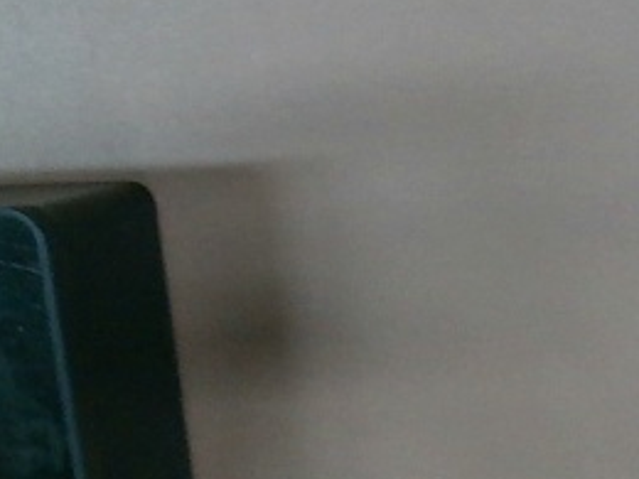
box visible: yes
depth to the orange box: orange box not visible
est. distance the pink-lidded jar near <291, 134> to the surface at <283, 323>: not in frame
